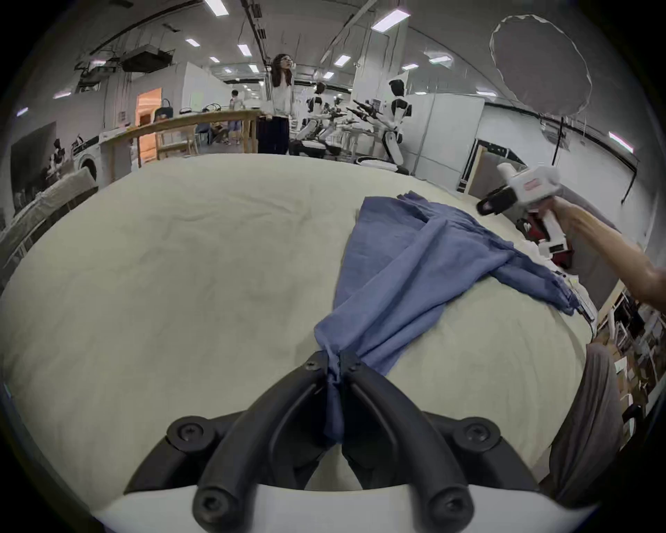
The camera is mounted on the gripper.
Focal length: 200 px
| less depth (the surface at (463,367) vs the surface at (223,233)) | the surface at (463,367) |
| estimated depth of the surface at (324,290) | 6.8 inches |
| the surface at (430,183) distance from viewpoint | 39.2 inches |
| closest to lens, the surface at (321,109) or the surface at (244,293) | the surface at (244,293) |
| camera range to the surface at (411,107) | 71.8 inches |
